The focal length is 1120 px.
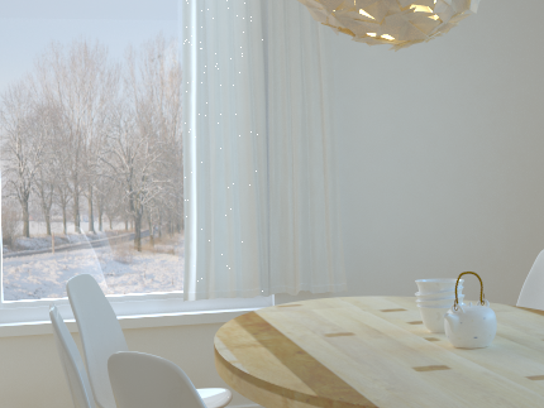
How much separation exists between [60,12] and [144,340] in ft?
5.29

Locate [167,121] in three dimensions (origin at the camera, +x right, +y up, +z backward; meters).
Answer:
(-0.50, 0.40, -5.56)

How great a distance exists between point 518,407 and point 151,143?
3.46m

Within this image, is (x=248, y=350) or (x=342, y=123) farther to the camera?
(x=342, y=123)

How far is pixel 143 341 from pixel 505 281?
186 cm

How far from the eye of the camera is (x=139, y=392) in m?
2.21

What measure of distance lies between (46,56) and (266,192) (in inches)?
48.0

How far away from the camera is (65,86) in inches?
215

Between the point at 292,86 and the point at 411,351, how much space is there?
262 cm

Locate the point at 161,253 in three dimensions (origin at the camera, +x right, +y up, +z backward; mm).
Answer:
(-530, -237, -5572)

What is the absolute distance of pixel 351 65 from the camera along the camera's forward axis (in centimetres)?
561

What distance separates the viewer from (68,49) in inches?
215

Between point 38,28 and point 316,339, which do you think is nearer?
point 316,339

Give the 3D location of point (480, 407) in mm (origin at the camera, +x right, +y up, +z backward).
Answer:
(440, -432, -2359)

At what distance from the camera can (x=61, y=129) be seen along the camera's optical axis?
547 cm

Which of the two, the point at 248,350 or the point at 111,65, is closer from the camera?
the point at 248,350

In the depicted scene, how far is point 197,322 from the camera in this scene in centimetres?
547

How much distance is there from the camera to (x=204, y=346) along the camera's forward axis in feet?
18.1

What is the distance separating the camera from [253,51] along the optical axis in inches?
214

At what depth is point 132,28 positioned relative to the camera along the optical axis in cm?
551

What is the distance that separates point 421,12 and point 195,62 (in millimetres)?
2468
